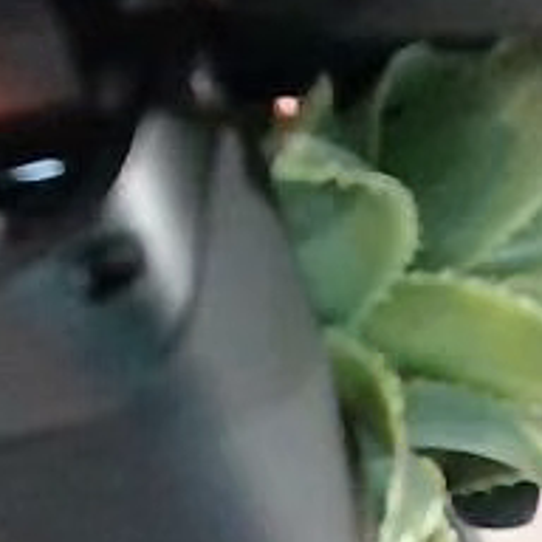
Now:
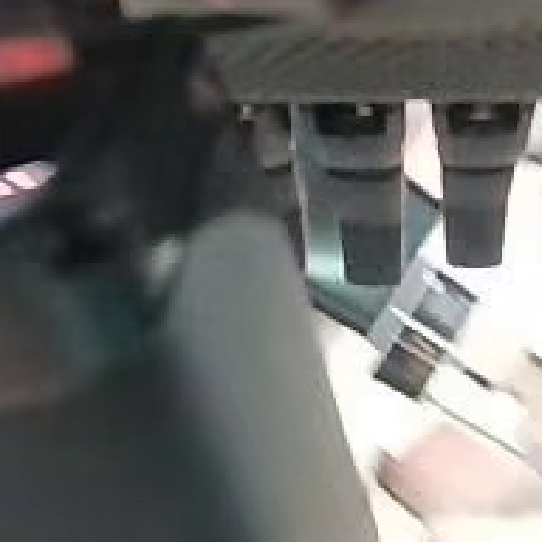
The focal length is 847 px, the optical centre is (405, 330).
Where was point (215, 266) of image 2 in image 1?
moved
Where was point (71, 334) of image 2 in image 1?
on the gripper
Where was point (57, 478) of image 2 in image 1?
on the gripper
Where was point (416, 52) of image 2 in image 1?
on the gripper
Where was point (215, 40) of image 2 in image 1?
on the gripper
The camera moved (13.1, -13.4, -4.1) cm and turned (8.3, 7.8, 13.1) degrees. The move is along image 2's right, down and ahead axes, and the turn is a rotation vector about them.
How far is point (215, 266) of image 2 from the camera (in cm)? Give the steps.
Match in image 1: it moved, so can't triangulate
Estimated depth ≈ 7.1 cm
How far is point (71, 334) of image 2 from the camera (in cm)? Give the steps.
Match in image 1: it moves with the camera, so can't triangulate
Estimated depth ≈ 6.3 cm
